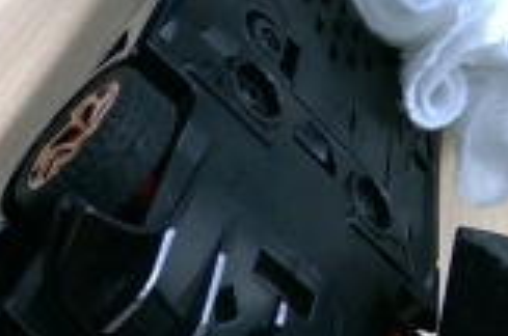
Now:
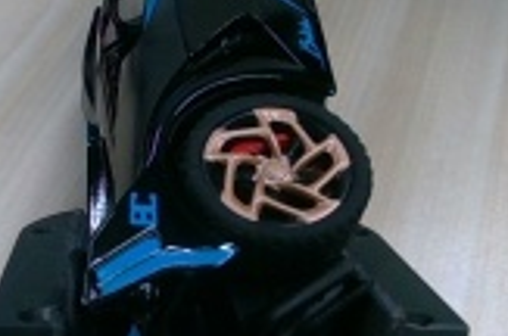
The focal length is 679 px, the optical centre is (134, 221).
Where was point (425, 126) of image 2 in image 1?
hidden
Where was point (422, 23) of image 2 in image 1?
hidden
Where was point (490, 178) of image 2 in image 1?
hidden
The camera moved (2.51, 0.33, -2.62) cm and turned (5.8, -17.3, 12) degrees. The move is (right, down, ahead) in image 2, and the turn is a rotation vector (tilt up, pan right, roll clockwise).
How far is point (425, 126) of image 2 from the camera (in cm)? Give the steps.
Match in image 1: hidden, so can't triangulate
Estimated depth ~ 16.9 cm
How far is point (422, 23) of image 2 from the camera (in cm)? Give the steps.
Match in image 1: hidden, so can't triangulate
Estimated depth ~ 19.1 cm
